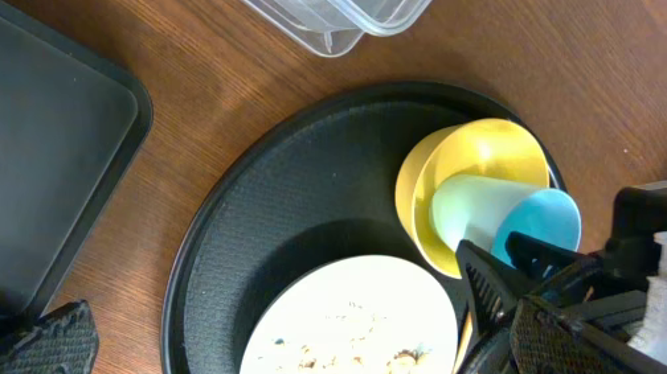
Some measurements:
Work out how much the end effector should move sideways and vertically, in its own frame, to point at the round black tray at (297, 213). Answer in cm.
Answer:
Move the gripper 0.8 cm to the left and 9.7 cm down.
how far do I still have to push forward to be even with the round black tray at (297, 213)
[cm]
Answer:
Around 20.3 cm forward.
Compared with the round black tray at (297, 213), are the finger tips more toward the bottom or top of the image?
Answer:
The finger tips are nearer the bottom of the image than the round black tray at (297, 213).
